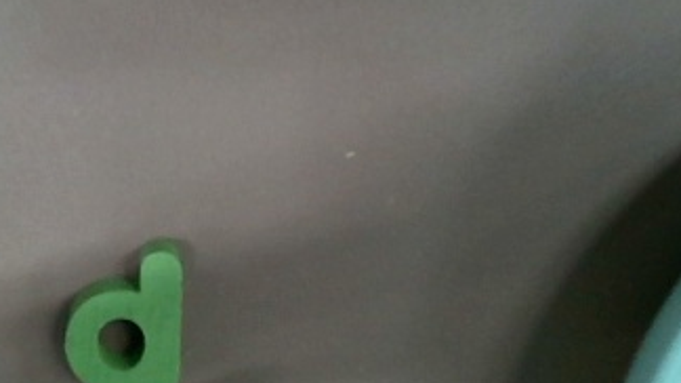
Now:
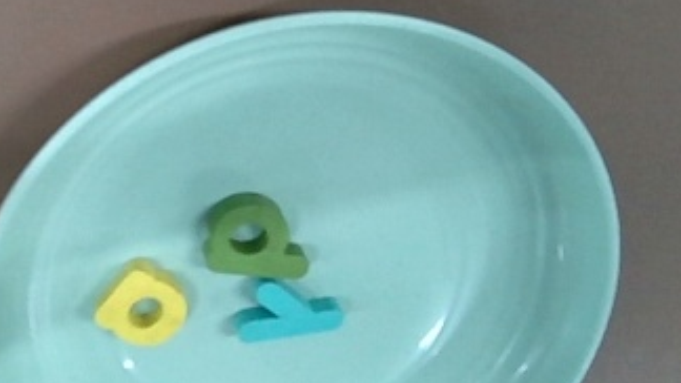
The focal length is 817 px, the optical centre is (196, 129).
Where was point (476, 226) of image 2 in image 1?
out of view
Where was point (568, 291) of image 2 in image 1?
out of view
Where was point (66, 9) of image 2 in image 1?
[680, 78]
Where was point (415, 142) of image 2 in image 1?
out of view
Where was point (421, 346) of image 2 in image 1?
out of view
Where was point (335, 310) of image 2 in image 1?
out of view
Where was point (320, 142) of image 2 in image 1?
out of view
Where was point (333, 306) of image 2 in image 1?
out of view
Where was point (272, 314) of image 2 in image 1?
out of view
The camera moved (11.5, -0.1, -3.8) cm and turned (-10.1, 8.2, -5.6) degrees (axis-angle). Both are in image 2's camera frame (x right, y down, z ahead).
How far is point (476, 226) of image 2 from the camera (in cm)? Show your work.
In image 1: out of view, so can't triangulate
Estimated depth ≈ 26.1 cm
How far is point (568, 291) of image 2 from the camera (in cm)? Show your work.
In image 1: out of view, so can't triangulate
Estimated depth ≈ 26.0 cm
